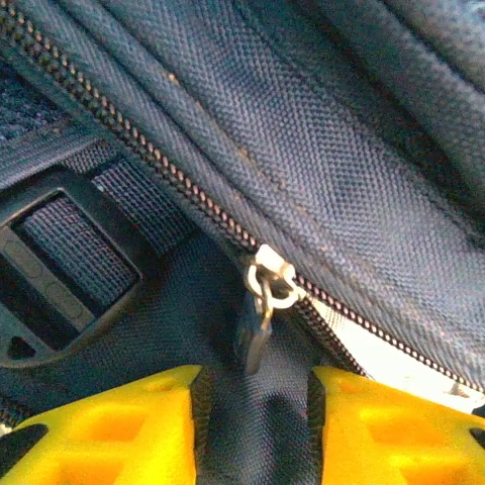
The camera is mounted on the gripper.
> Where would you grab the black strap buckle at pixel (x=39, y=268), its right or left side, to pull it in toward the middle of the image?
right
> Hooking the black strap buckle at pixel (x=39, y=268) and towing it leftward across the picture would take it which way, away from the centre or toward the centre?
away from the centre
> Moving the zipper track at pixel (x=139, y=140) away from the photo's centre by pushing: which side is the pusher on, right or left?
right
